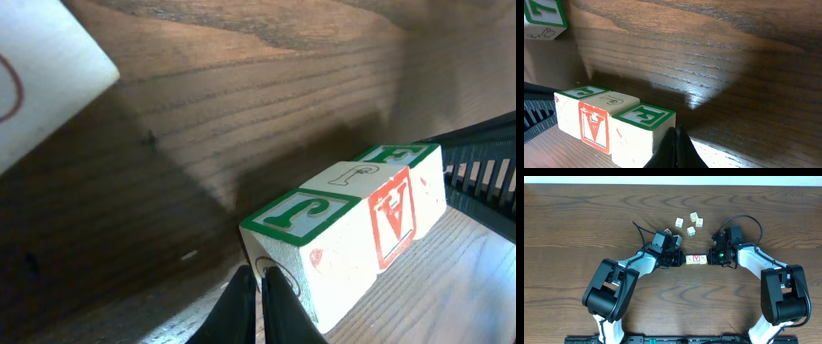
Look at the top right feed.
Euclidean distance to the green-numbered cube at (542, 17) from fingertips	141mm
pre-approach gripper alignment for the green-lettered block at (646, 128)	left 13mm / up 15mm
the green-lettered block at (646, 128) depth from viewpoint	81mm
